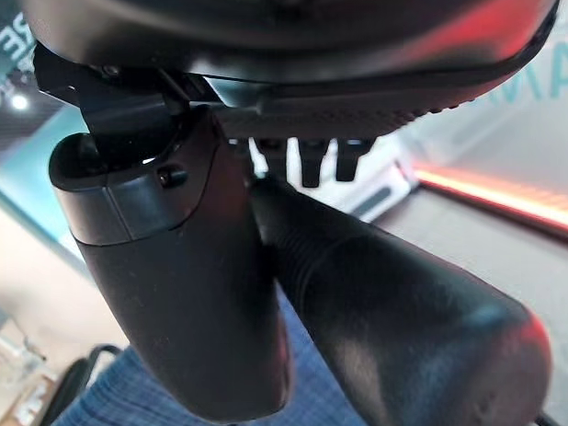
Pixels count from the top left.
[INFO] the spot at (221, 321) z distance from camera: 6.8 centimetres.
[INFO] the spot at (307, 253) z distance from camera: 7.7 centimetres.
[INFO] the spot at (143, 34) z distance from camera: 4.6 centimetres.
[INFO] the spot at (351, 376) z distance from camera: 6.1 centimetres.
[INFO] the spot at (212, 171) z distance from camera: 6.5 centimetres.
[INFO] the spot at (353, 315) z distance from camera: 6.5 centimetres.
